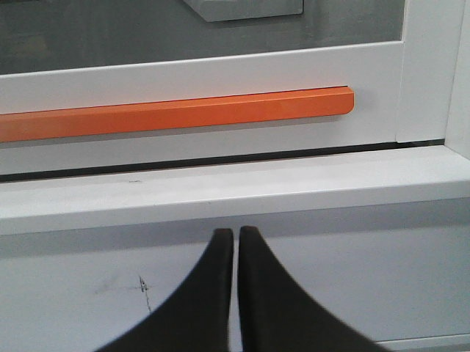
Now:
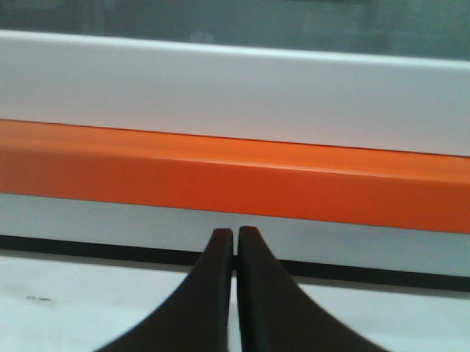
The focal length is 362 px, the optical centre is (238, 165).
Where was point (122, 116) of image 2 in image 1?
[142, 96]
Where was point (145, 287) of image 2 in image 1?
[163, 178]
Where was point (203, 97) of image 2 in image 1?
[178, 81]
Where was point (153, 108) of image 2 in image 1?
[156, 89]
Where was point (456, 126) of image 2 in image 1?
[288, 77]
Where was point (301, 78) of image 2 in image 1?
[219, 66]
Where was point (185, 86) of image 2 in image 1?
[169, 77]
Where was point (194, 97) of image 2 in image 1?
[174, 81]
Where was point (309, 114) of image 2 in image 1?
[226, 81]
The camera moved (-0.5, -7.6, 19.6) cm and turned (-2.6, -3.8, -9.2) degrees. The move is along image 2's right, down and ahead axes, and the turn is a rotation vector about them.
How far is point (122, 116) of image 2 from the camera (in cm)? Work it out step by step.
In image 1: (142, 96)
Lens distortion: small
With the camera's turn undone = (142, 96) rotated by (2.6, 3.8, 9.2) degrees = (180, 67)
Disparity in x = 180 - 122 = 58 px
Pixels from centre = 180 - 238 = -58 px
Depth = (focal length × move right - pixels from centre × move ahead) / disparity = (362 × (-0.5) - (-58) × 19.6) / 58 = (-181 - (-1136.8)) / 58 = 955.8 / 58 = 16.5 cm
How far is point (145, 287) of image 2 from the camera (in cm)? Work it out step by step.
In image 1: (163, 178)
Lens distortion: small
With the camera's turn undone = (163, 178) rotated by (2.6, 3.8, 9.2) degrees = (188, 151)
Disparity in y = 151 - 287 = -136 px
Pixels from centre = 151 - 165 = -14 px
Depth = (focal length × move down - pixels from centre × move ahead) / disparity = (362 × (-7.6) - (-14) × 19.6) / (-136) = (-2751.2 - (-274.4)) / (-136) = -2476.8 / (-136) = 18.2 cm
